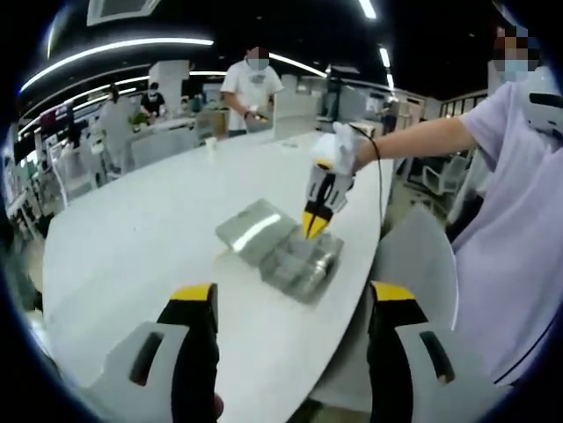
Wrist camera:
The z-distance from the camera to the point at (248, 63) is 131.4 centimeters.
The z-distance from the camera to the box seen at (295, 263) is 34.7 centimeters.
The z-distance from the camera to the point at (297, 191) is 68.5 centimeters.
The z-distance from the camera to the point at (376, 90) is 439.6 centimeters.
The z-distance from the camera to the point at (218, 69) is 404.6 centimeters.
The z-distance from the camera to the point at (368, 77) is 433.6 centimeters.
